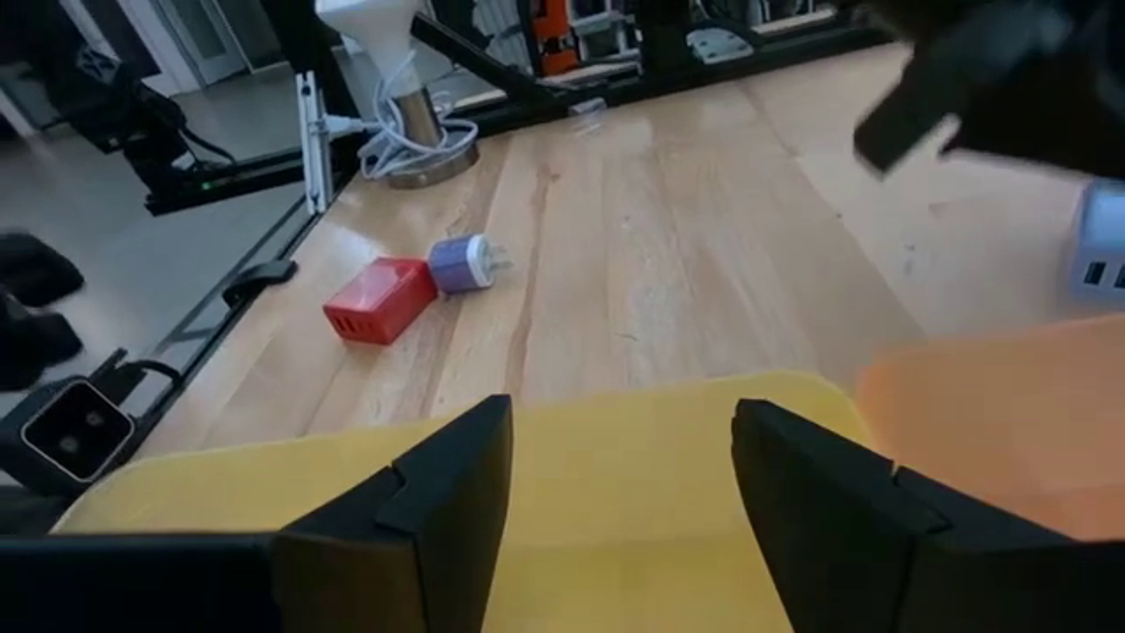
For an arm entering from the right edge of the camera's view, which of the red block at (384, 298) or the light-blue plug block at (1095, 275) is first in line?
the light-blue plug block
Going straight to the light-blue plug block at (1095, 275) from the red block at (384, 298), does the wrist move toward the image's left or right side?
right
